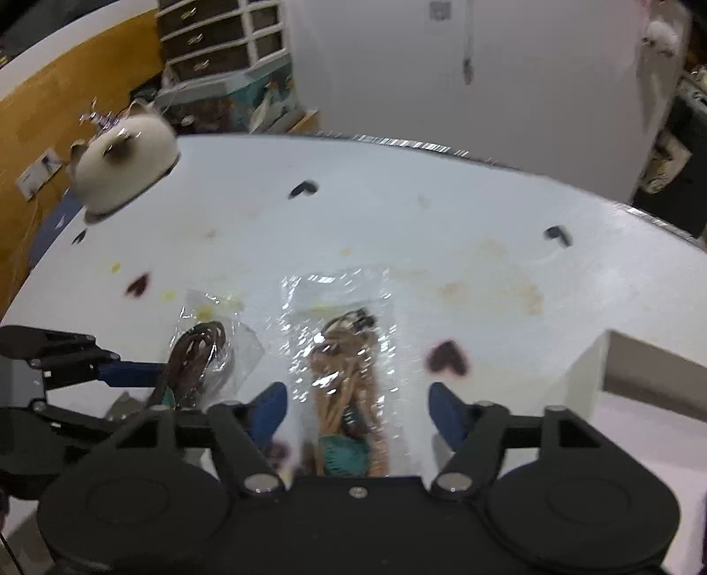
> Determine whether point (x=328, y=296) is positioned farther from the camera than point (x=199, y=250). (Y/N)
N
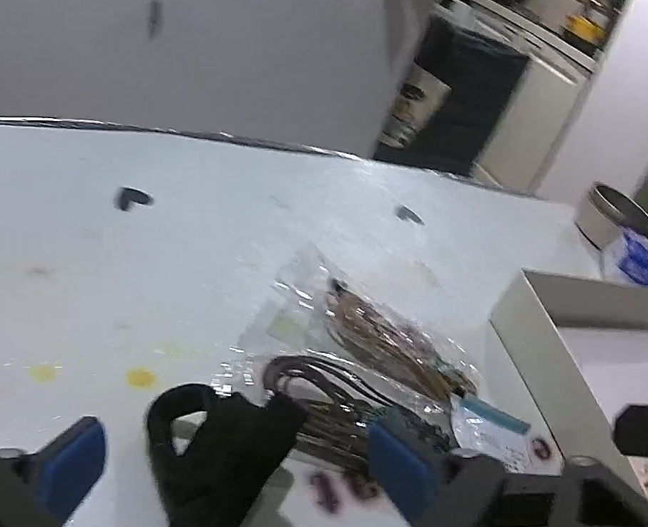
> Determine whether point (x=634, y=278) is positioned farther from the camera than point (x=152, y=85). (Y/N)
N
